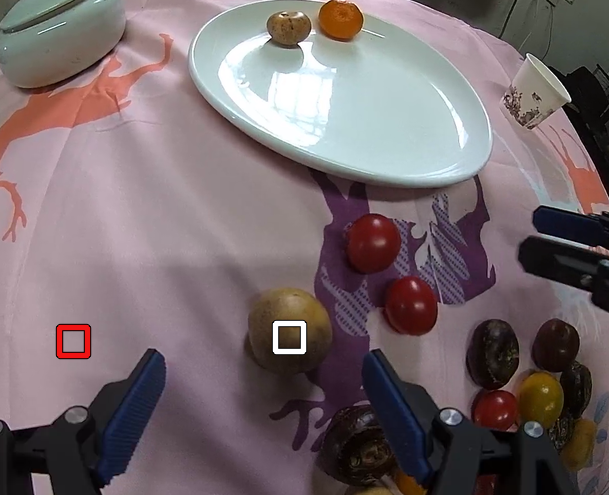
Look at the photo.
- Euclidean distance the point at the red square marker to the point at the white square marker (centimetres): 11.2
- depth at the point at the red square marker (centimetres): 12.5
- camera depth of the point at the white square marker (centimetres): 13.0
